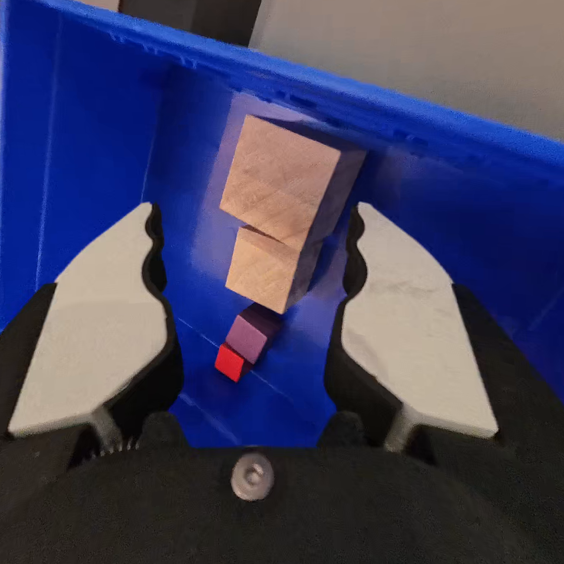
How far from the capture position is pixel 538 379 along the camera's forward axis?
0.073m

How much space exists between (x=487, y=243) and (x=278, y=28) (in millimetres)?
165

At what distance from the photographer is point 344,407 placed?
0.080m

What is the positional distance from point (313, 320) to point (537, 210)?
0.437 feet

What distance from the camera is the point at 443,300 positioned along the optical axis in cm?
8.7

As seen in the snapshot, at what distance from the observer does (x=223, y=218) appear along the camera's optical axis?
0.244m

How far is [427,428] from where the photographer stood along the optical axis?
0.214 feet

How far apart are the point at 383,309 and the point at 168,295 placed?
0.240 metres

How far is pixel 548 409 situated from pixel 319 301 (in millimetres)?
165

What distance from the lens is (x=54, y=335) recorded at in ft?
0.238

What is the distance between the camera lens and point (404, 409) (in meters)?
0.067

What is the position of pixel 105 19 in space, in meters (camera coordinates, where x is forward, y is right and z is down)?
(0.116, -0.068, -0.101)

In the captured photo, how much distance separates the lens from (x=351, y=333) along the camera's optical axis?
7.8cm

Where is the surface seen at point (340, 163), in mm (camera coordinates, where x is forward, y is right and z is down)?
(155, 26, -55)

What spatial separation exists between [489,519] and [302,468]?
0.080ft

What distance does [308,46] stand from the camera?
18.3cm

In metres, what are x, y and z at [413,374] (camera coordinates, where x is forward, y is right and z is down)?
(0.072, 0.024, 0.017)
